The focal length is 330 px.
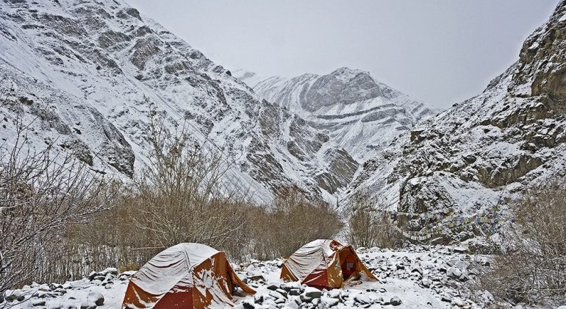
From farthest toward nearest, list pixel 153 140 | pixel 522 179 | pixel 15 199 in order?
1. pixel 522 179
2. pixel 153 140
3. pixel 15 199

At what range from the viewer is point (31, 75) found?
48.4 m

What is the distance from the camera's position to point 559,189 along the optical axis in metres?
12.9

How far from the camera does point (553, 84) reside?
29.1 m

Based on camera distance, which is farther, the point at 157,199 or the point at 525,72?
the point at 525,72

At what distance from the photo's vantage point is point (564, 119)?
2725cm

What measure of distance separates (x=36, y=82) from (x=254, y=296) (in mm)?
51481

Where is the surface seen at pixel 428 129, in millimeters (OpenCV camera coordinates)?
(24734, -4174, 55875)

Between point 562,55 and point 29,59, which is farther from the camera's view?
point 29,59

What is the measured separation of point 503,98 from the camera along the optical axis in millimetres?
38281

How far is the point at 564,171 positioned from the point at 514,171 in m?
6.14

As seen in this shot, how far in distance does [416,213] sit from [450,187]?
375 centimetres

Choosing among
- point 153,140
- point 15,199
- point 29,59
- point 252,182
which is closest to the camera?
point 15,199

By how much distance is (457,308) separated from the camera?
30.5ft

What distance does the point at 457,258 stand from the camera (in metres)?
15.9

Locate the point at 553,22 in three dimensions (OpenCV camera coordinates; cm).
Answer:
(2625, -1278, 3194)

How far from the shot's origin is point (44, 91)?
45.5 m

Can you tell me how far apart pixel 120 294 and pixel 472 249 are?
20.9 m

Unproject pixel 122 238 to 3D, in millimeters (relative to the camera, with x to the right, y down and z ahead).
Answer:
(-7419, 3888, 15227)

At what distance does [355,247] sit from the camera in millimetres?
26531

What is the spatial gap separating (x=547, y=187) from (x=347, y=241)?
1708cm

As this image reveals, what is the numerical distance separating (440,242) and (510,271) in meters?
17.5

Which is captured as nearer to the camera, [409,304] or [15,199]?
[15,199]
